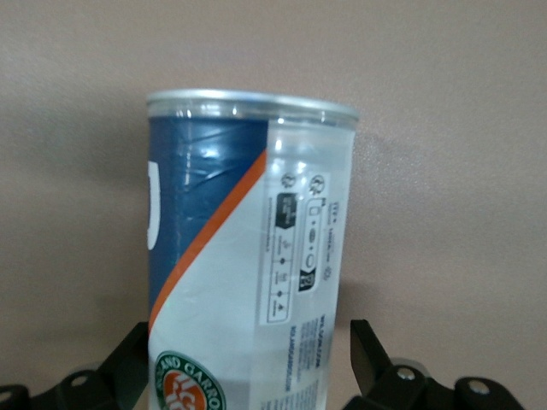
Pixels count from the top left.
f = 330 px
### Test item: indicate whether the round logo at (185, 384) is located left or right of the gripper.
left

### I want to know how far the round logo at (185, 384) is from the camera.
10.5 centimeters

### What's the distance from the claw tips to the can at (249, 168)?
9.9 centimeters

